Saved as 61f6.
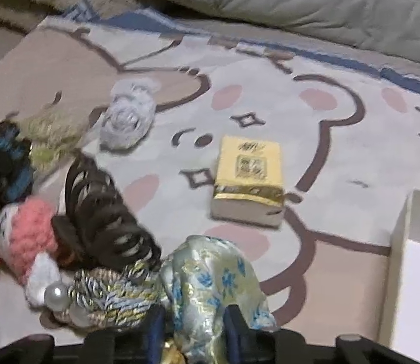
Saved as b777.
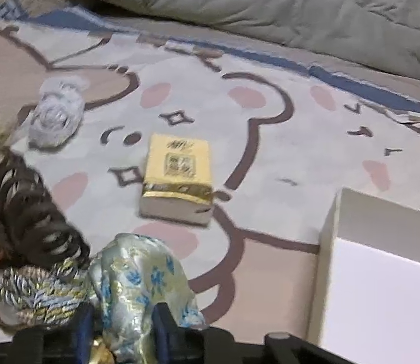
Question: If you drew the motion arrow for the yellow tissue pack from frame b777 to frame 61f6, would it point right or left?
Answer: right

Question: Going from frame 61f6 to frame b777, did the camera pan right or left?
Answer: right

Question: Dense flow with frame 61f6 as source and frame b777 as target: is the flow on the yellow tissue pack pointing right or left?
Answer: left

